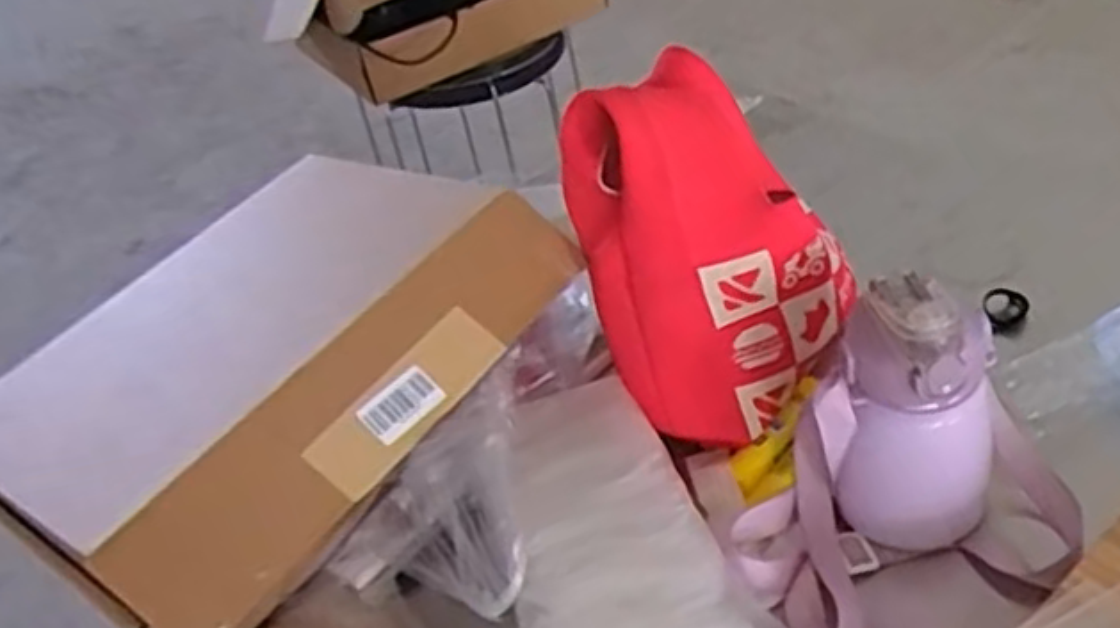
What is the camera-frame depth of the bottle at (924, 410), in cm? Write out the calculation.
Opposite edges: (924, 276), (909, 550)
Real span across the line of sight: about 17.7 cm
Apparent span = sqrt((924 - 909)^2 + (550 - 276)^2) = 274 px
Focal length: about 1030 px
Distance = focal length * real span / apparent span = 1030 * 17.7 / 274 = 66.5 cm
